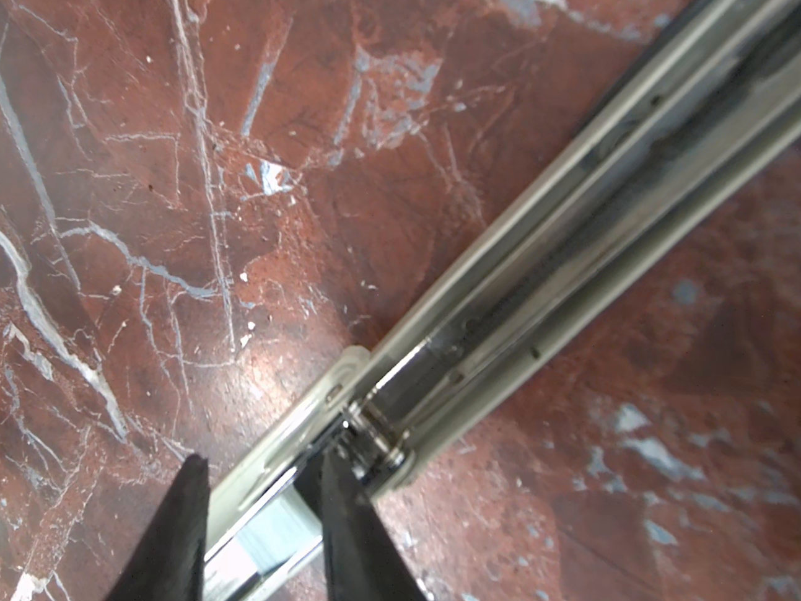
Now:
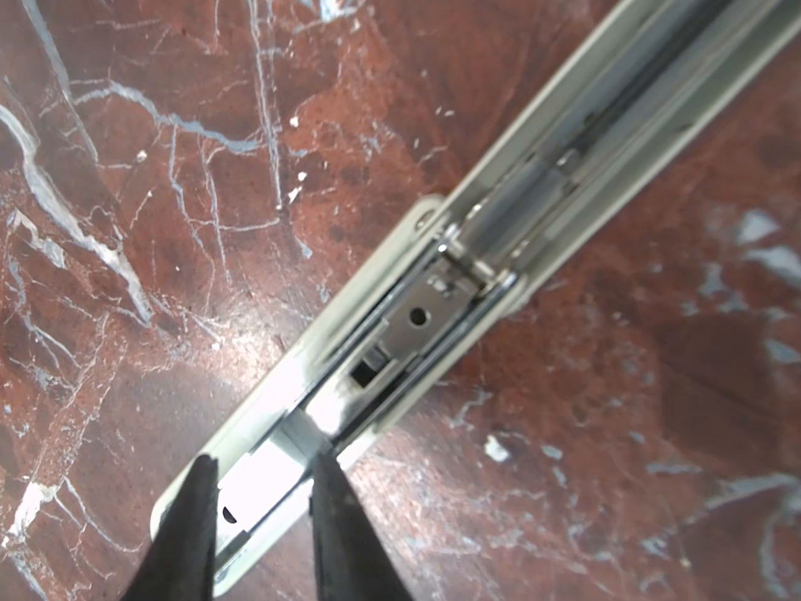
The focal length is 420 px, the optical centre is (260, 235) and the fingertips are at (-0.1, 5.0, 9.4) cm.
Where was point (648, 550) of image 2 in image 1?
out of view
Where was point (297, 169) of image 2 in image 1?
[247, 319]
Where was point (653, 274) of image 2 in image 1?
[547, 450]
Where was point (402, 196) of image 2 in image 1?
[334, 353]
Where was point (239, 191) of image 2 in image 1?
[199, 332]
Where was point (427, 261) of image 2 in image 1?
[335, 430]
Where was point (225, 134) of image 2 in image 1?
[186, 280]
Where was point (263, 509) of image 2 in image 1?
out of view
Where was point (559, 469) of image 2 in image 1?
out of view
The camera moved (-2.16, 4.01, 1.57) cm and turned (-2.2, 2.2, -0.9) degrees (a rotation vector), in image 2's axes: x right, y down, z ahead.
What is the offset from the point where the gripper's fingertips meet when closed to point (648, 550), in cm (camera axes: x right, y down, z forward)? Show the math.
In image 1: out of view, so can't triangulate
Depth by eye ≈ 10.1 cm
Right of the camera ≈ 9.4 cm
Down from the camera ≈ 7.1 cm
Offset = (right, down, depth) − fingertips = (9.4, 7.1, 10.1) − (-0.1, 5.0, 9.4) = (9.5, 2.1, 0.7) cm
Between the fingers? no
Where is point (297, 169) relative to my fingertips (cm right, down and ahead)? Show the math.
In image 1: (247, 319)
Lens distortion: small
With the camera's turn undone = (247, 319) rotated by (2.2, -2.2, 0.9) degrees = (230, 302)
Parallax in y = 302 − 169 = 133 px
Pixels from centre = 302 − 235 = 67 px
Depth = (focal length × move down − pixels from centre × move ahead) / parallax = (420 × 4.01 − 67 × 1.57) / 133 = (1684.2 − 105.19) / 133 = 1579.01 / 133 = 11.9 cm
Right of the camera ≈ 1.1 cm
Down from the camera ≈ -1.7 cm
Offset = (right, down, depth) − fingertips = (1.1, -1.7, 11.9) − (-0.1, 5.0, 9.4) = (1.2, -6.7, 2.5) cm
Between the fingers? no
